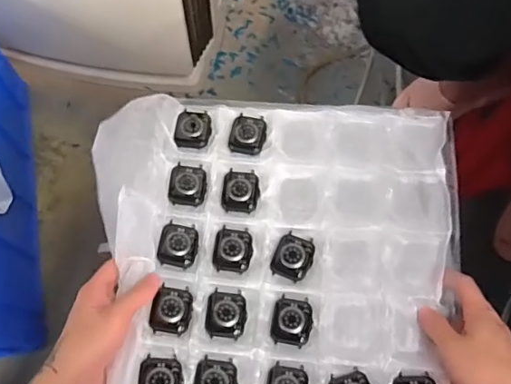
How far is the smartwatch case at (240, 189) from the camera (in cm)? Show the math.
Endpoints: (240, 171), (240, 212)
Real size ≈ 4.2 cm
Size in the image = 212 − 171 = 41 px
Focal length ≈ 500 px
Distance = focal length × real size ÷ size in the image = 500 × 4.2 ÷ 41 = 51.2 cm
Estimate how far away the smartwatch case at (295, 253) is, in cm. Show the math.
Endpoints: (311, 239), (293, 282)
Real size ≈ 4.6 cm
Size in the image = √((311 − 293)² + (282 − 239)²) = 47 px
Distance = focal length × real size ÷ size in the image = 500 × 4.6 ÷ 47 = 48.9 cm
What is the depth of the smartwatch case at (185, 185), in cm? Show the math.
Endpoints: (187, 165), (187, 205)
Real size ≈ 4.1 cm
Size in the image = 205 − 165 = 40 px
Distance = focal length × real size ÷ size in the image = 500 × 4.1 ÷ 40 = 51.2 cm
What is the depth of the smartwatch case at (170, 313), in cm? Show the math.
Endpoints: (175, 288), (167, 333)
Real size ≈ 4.3 cm
Size in the image = √((175 − 167)² + (333 − 288)²) = 46 px
Distance = focal length × real size ÷ size in the image = 500 × 4.3 ÷ 46 = 46.7 cm
